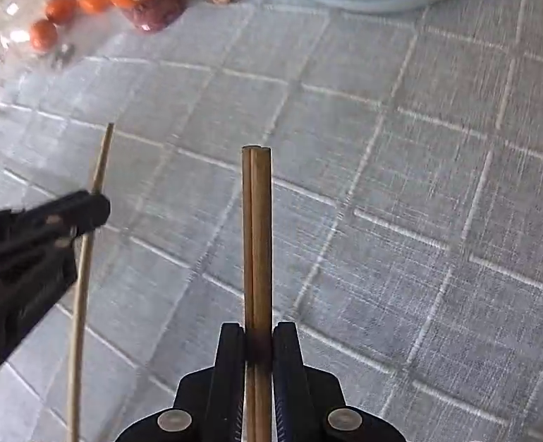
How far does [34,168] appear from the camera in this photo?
367mm

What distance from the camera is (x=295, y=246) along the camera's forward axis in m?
0.251

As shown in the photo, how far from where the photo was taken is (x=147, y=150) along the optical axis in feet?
1.043

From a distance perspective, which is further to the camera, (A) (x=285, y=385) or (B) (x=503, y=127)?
(B) (x=503, y=127)

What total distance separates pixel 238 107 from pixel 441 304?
19.0 cm

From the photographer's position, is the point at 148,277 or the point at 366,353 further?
the point at 148,277

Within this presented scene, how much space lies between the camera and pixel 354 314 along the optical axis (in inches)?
8.91

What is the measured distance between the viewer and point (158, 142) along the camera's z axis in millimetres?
317

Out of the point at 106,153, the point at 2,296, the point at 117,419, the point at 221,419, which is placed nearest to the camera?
the point at 221,419

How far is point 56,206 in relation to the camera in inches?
7.99

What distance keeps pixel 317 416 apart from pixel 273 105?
0.241 meters

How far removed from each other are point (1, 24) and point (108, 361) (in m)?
0.351

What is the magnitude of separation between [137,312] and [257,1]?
0.266 meters

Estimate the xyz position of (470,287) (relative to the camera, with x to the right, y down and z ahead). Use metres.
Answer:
(0.104, 0.034, 0.209)

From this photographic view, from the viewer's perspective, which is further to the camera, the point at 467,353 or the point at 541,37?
the point at 541,37

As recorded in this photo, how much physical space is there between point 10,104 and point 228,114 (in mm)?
309

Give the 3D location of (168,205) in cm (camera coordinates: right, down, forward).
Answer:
(-7.0, -1.1, 29.3)

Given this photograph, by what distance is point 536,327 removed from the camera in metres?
0.188

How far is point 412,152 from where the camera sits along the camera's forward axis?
0.245 meters

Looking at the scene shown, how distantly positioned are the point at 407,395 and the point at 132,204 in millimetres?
224

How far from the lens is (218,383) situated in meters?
0.093

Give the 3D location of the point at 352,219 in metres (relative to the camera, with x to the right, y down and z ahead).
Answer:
(0.046, -0.001, 0.245)

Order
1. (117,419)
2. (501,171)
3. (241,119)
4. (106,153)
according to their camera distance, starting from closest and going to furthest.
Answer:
(501,171) < (117,419) < (241,119) < (106,153)
